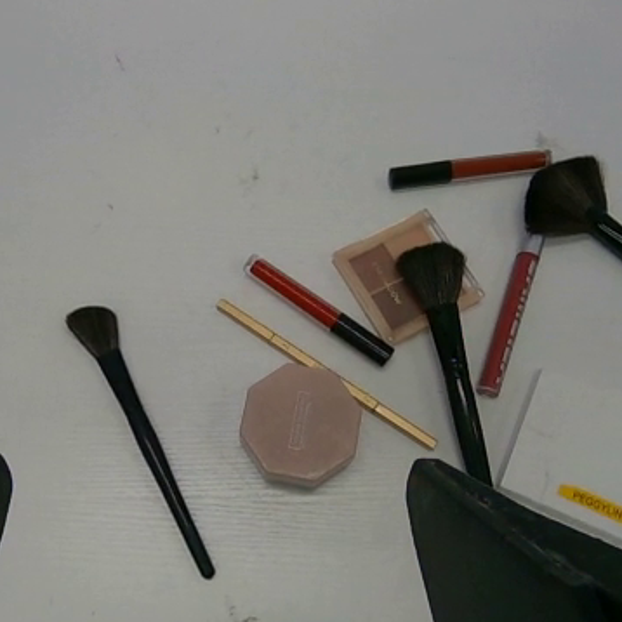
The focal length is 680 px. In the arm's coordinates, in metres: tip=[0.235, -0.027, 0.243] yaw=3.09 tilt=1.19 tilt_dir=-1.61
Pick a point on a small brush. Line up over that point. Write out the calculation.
Small brush: at (94, 327)
Going straight down, the gripper lands at: (234, 553)
Error right in the picture ~ -0.083 m
Error up in the picture ~ 0.130 m
Picture right, in the arm's axes = (cos(yaw), sin(yaw)) = (cos(3.09), sin(3.09)) = (-0.999, 0.052)
Picture up, in the arm's axes = (-sin(yaw), cos(yaw)) = (-0.052, -0.999)
Move = error right * picture right + error up * picture up = -0.083 * (-0.999, 0.052) + 0.130 * (-0.052, -0.999) = (0.076, -0.134) m
Goal = tip + move = (0.235, -0.027) + (0.076, -0.134) = (0.311, -0.161) m
Distance to move = sqrt(0.076**2 + (-0.134)**2) = 0.154 m
Lined up to begin with (within 0.02 m)? 0.154 >= 0.02, so no
